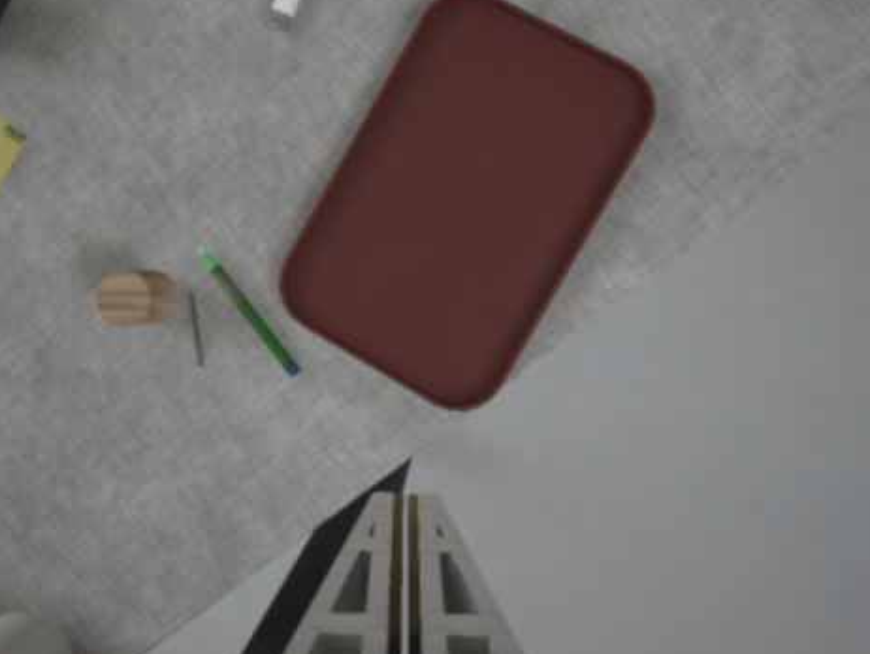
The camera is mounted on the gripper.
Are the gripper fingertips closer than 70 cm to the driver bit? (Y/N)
Y
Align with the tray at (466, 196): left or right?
Right
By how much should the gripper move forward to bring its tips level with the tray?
29.5 cm
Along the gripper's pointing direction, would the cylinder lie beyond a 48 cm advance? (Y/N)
N
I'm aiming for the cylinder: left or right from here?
Left
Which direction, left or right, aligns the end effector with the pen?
Left
